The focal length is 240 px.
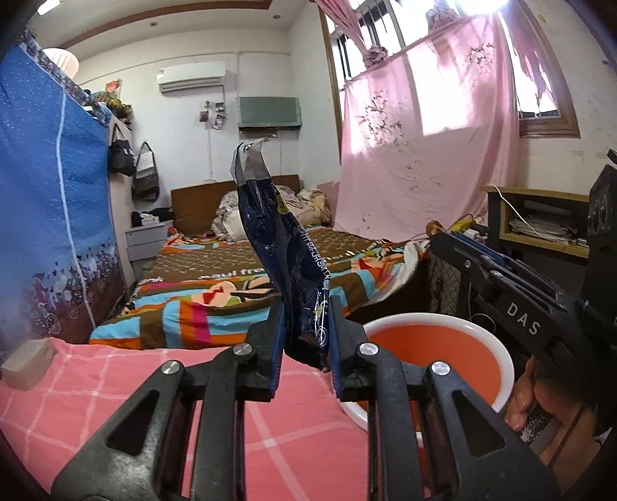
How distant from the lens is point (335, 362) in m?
0.076

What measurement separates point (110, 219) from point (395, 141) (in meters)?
2.064

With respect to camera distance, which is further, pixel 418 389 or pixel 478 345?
pixel 478 345

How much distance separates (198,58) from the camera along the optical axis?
6.486ft

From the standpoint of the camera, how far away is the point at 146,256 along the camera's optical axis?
176.6 centimetres

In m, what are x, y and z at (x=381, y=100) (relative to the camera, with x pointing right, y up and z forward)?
(0.512, 0.968, 1.298)

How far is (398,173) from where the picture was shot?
1304 millimetres

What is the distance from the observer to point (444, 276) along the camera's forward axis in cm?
72.3

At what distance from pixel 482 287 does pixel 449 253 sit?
0.049 metres

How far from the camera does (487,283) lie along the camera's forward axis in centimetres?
8.9

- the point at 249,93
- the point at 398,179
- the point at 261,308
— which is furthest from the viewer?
the point at 249,93

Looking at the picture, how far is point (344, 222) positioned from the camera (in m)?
1.780

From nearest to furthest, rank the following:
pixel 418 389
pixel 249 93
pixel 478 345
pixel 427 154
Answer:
pixel 418 389 → pixel 478 345 → pixel 427 154 → pixel 249 93

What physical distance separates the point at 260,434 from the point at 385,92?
168.7 cm

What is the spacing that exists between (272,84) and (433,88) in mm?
2152

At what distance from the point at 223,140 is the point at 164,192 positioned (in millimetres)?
865

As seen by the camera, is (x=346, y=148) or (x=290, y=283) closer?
(x=290, y=283)

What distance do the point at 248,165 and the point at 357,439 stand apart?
0.255 meters

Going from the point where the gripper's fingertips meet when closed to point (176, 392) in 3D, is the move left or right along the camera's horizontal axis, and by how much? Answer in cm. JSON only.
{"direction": "left", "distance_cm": 4.0}

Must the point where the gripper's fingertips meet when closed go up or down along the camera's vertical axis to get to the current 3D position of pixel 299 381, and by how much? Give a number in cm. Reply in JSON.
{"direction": "down", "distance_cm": 13.4}

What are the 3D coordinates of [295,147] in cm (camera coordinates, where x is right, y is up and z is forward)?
(-9.9, 115.7, 263.3)

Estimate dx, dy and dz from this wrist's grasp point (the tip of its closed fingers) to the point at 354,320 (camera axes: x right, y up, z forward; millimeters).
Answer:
(148, -185, 538)

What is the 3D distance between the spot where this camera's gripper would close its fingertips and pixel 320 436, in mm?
151

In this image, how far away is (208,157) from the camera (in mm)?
2304

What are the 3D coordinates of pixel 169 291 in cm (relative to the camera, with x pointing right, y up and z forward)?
(-50.8, -17.4, 77.9)

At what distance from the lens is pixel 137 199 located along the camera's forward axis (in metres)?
2.012

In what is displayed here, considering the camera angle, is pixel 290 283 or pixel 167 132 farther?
pixel 167 132
